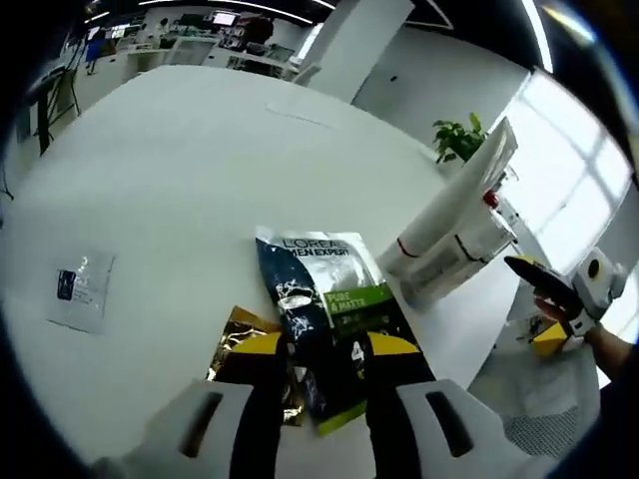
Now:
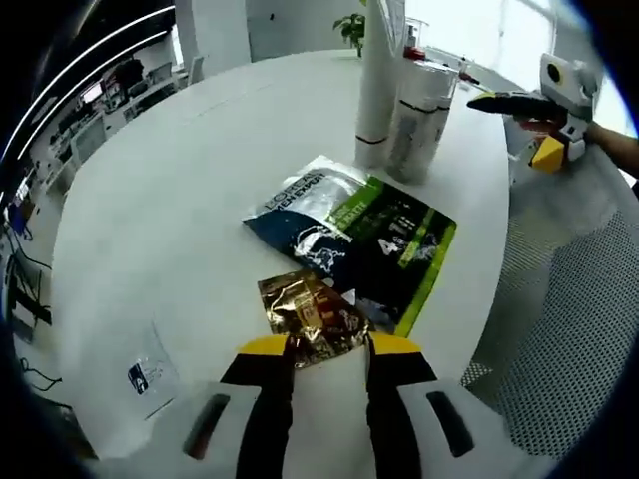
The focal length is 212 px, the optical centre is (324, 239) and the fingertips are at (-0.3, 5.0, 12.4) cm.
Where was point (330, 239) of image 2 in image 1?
[316, 312]
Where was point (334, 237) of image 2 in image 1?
[321, 313]
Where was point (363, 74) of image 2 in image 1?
[441, 194]
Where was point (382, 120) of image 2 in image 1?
[428, 239]
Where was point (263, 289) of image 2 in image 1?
[234, 315]
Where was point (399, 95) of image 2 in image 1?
[459, 230]
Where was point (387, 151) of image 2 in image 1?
[414, 268]
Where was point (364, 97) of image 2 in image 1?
[429, 213]
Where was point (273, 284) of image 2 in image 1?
[245, 318]
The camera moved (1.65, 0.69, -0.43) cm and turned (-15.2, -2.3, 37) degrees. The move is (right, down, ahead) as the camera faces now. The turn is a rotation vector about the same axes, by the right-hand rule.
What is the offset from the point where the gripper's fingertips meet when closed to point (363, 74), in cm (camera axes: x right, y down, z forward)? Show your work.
Match in image 1: (441, 194)
Lens distortion: noticeable, but triangulation still works here
Without the rotation = (441, 194) rotated by (15.2, 2.3, -37) degrees = (391, 53)
Shift in x = 391 - 363 = 28 px
Pixels from centre = 391 - 324 = 67 px
Depth = (focal length * move right - pixels from centre * move ahead) / shift = (212 * 1.65 - 67 * (-0.43)) / 28 = (349.8 - (-28.81)) / 28 = 378.61 / 28 = 13.5 cm
Right of the camera: about 3.3 cm
Down from the camera: about -13.8 cm
Offset = (right, down, depth) - fingertips = (3.3, -13.8, 13.5) - (-0.3, 5.0, 12.4) = (3.6, -18.8, 1.1) cm
Is that point where the fingertips would close? no
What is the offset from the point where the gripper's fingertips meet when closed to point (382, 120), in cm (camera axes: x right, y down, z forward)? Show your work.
Match in image 1: (428, 239)
Lens distortion: noticeable, but triangulation still works here
Without the rotation = (428, 239) rotated by (15.2, 2.3, -37) degrees = (405, 111)
Shift in x = 405 - 382 = 23 px
Pixels from centre = 405 - 324 = 81 px
Depth = (focal length * move right - pixels from centre * move ahead) / shift = (212 * 1.65 - 81 * (-0.43)) / 23 = (349.8 - (-34.83)) / 23 = 384.63 / 23 = 16.7 cm
Right of the camera: about 5.4 cm
Down from the camera: about -11.0 cm
Offset = (right, down, depth) - fingertips = (5.4, -11.0, 16.7) - (-0.3, 5.0, 12.4) = (5.7, -16.0, 4.3) cm
Is that point where the fingertips would close? no
